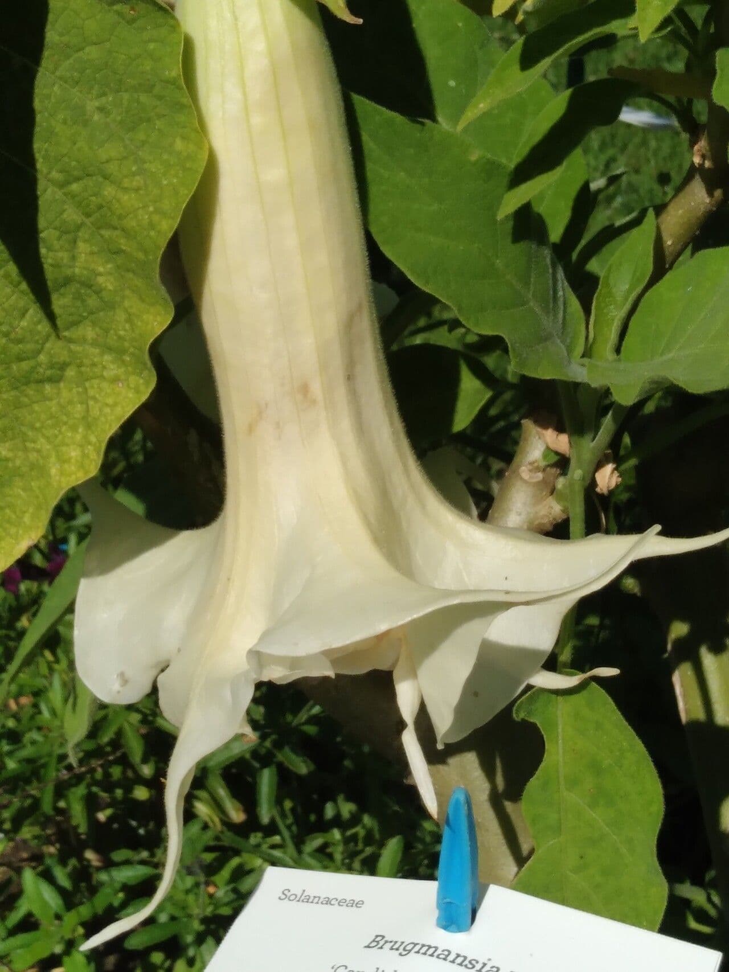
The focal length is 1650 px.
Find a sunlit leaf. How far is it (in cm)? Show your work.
Pixel: (593, 810)
Edge pixels: (569, 693), (614, 918)
Size in the image = √((614 − 569)² + (918 − 693)²) = 229 px
True size ≈ 7.4 cm
Distance = focal length × true size / size in the image = 1650 × 7.4 / 229 = 53.3 cm
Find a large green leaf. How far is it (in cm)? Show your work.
Pixel: (467, 240)
Edge pixels: (355, 100), (580, 378)
Size in the image = √((580 − 355)² + (378 − 100)²) = 358 px
True size ≈ 11.1 cm
Distance = focal length × true size / size in the image = 1650 × 11.1 / 358 = 51.2 cm
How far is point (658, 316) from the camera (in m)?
0.530
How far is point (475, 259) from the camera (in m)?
0.515
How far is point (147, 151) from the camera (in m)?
0.461
